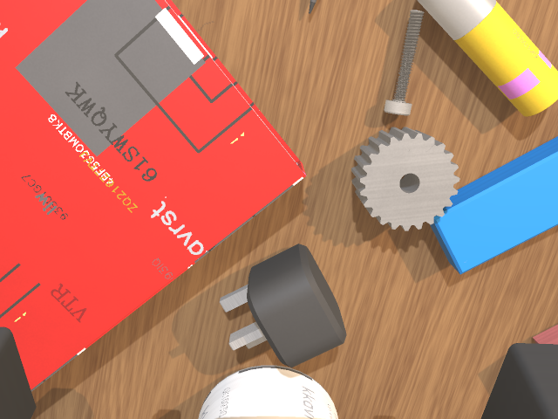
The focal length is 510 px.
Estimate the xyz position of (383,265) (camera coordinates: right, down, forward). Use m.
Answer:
(0.051, 0.028, 0.249)

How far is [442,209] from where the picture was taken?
21.7 centimetres

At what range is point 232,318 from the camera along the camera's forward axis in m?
0.255

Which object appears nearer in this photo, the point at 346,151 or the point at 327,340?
the point at 327,340

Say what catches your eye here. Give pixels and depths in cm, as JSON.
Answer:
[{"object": "gear", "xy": [416, 188], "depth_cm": 21.6}, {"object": "book", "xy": [116, 166], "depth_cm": 20.4}, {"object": "battery", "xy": [499, 51], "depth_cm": 20.3}, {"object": "plug", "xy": [289, 308], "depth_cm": 20.6}, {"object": "block", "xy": [500, 209], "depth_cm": 22.3}, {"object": "bolt", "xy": [405, 66], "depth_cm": 21.6}]

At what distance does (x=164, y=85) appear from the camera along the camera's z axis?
7.69 inches

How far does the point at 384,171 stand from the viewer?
0.212 meters

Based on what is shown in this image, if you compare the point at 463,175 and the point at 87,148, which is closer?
the point at 87,148

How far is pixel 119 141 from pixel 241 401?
128 mm

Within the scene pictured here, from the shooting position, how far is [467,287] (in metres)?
0.252

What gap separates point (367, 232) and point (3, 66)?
169 millimetres

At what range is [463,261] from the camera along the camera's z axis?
22.9cm

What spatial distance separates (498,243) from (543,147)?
0.048m

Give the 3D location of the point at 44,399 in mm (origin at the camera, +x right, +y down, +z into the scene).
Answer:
(-123, 100, 266)

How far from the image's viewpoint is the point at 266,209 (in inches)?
9.45

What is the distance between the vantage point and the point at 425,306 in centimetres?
25.5

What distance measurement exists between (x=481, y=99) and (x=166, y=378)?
0.677 feet
